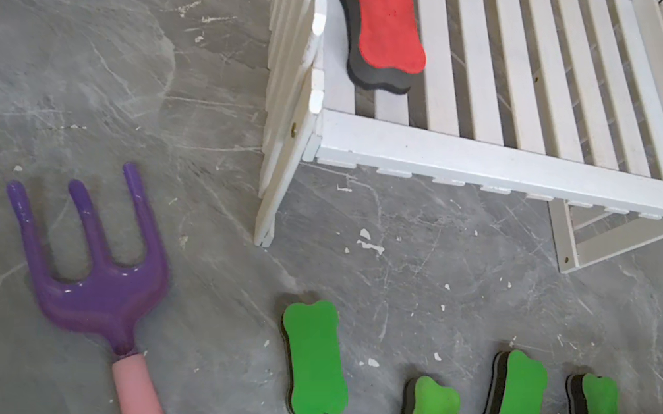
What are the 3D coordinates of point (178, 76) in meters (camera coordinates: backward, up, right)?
(-0.365, 0.094, -0.116)

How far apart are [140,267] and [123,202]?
0.155ft

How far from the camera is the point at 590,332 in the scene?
0.39 m

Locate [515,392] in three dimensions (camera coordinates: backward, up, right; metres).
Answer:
(-0.322, -0.136, 0.144)

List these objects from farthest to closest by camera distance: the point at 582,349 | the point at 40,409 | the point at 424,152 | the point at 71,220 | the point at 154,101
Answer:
the point at 582,349, the point at 154,101, the point at 71,220, the point at 40,409, the point at 424,152

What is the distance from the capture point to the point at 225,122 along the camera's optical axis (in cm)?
36.2

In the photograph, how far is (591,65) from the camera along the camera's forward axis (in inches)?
12.29

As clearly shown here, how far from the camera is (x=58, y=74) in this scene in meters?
0.34

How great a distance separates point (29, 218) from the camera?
11.33 inches

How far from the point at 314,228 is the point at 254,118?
0.10m

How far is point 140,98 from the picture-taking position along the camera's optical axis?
34.9 cm

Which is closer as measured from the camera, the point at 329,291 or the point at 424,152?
the point at 424,152

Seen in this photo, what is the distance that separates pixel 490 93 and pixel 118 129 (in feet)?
0.85

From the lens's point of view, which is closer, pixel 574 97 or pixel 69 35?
pixel 574 97

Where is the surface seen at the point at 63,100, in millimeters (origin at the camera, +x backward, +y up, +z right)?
(-333, 68, -184)

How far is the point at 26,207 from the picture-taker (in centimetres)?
28.5

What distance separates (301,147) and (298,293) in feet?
0.48

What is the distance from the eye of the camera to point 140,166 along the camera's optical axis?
13.01 inches

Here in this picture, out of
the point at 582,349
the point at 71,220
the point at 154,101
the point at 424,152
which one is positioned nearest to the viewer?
the point at 424,152

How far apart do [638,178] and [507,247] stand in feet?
0.47

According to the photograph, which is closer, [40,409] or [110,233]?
[40,409]

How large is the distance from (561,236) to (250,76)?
1.042ft

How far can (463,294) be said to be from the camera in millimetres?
365
